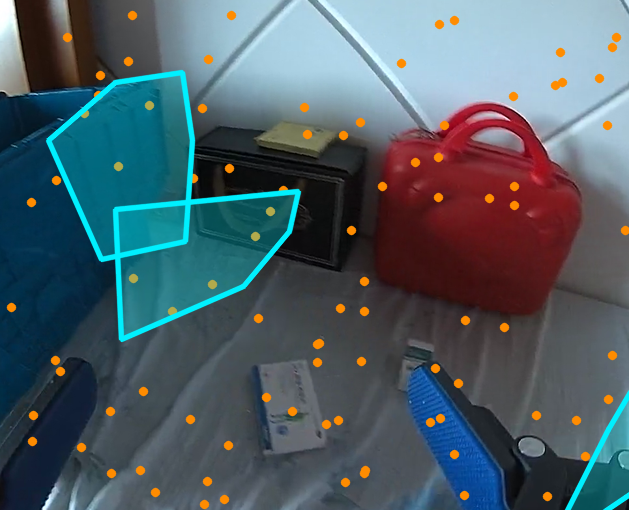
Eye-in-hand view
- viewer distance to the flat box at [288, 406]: 429 mm
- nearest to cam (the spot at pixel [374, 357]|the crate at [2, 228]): the crate at [2, 228]
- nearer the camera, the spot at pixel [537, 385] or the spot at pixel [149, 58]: the spot at pixel [537, 385]
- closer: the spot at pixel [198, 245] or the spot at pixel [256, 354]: the spot at pixel [256, 354]
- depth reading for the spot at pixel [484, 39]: 486 mm
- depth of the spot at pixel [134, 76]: 690 mm
